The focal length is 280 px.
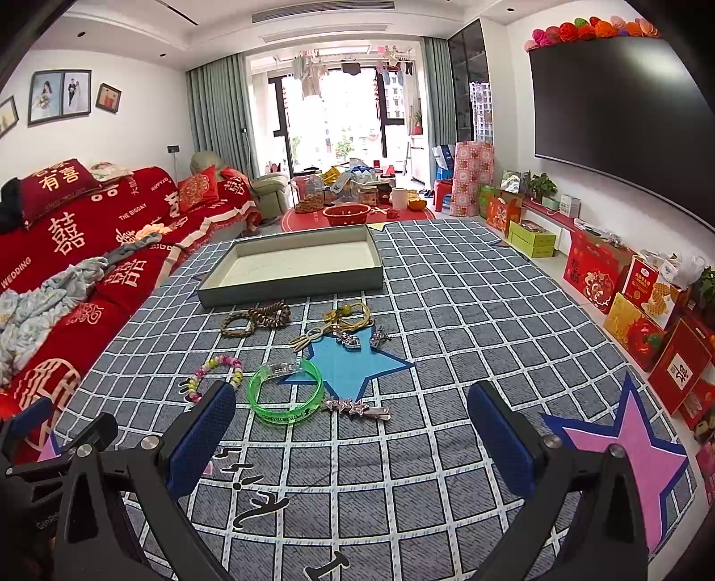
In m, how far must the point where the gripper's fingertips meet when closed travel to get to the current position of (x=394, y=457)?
0.10

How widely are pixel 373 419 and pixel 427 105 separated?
371.6cm

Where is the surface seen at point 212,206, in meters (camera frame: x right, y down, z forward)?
(-1.037, -0.742, 1.788)

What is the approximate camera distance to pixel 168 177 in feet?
6.24

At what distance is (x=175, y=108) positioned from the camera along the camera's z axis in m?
2.14

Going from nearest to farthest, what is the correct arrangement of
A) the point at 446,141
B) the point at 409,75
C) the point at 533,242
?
the point at 533,242, the point at 446,141, the point at 409,75

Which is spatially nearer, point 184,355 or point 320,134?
point 184,355

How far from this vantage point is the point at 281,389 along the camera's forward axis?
0.845 feet

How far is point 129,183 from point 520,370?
2.35 meters

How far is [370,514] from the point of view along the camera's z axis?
0.491 feet

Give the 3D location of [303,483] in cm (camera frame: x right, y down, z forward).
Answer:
(-3.5, 13.3, 17.3)

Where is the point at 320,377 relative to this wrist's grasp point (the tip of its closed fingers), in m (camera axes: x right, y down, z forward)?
(-0.029, 0.031, 0.123)

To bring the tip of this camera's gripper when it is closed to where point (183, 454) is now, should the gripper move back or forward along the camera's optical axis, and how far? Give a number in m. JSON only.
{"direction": "back", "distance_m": 0.068}

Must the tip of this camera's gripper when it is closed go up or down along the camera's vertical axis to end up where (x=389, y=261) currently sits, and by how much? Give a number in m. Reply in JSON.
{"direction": "up", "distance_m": 0.113}

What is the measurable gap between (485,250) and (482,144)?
7.780 ft

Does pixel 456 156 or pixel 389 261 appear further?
pixel 456 156

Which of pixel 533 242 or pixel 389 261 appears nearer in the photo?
pixel 389 261

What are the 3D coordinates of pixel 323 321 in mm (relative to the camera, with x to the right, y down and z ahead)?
(-33, 20, 346)

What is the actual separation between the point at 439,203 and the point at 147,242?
2.67 metres

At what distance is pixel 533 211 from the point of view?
5.871ft

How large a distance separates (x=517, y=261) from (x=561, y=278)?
144.7cm

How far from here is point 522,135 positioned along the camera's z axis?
1926mm

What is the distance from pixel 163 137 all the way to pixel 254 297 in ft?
10.08

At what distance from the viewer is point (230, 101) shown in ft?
8.18

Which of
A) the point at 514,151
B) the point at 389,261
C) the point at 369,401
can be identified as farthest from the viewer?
the point at 514,151

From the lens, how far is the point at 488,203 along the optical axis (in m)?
2.22

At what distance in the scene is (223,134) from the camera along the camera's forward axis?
273.2 centimetres
